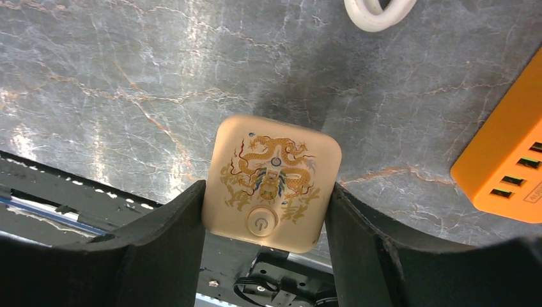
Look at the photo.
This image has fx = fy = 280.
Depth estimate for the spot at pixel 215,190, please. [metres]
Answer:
roughly 0.122 m
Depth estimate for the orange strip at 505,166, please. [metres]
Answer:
roughly 0.147 m
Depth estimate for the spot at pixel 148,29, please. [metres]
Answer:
roughly 0.168 m
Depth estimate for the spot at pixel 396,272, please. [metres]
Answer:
roughly 0.064 m
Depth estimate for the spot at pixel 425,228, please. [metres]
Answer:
roughly 0.219 m
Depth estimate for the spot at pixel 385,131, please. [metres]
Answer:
roughly 0.180 m
